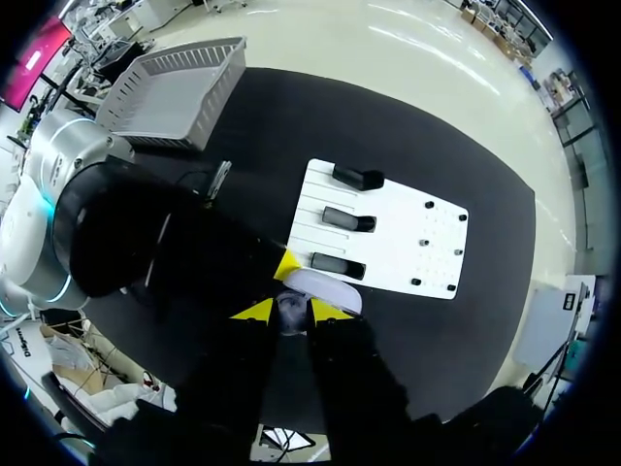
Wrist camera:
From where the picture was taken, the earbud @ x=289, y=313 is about 4 in away.
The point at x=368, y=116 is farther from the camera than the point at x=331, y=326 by 8 in.
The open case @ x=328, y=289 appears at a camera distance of 4 in.
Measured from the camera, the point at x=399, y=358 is 10 in away.
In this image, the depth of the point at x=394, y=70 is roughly 13 in.
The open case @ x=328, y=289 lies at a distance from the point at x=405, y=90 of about 17 in.
